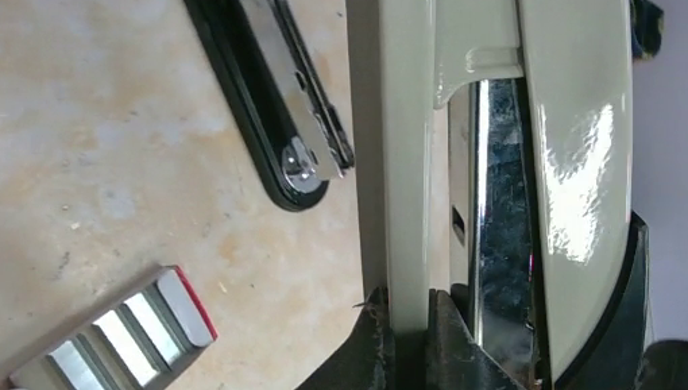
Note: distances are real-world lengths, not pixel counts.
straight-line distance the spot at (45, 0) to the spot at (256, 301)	15cm
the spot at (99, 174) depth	24cm
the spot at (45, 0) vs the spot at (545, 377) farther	the spot at (45, 0)
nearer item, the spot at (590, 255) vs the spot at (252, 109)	the spot at (590, 255)
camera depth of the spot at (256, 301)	29cm
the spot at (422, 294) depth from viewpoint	11cm
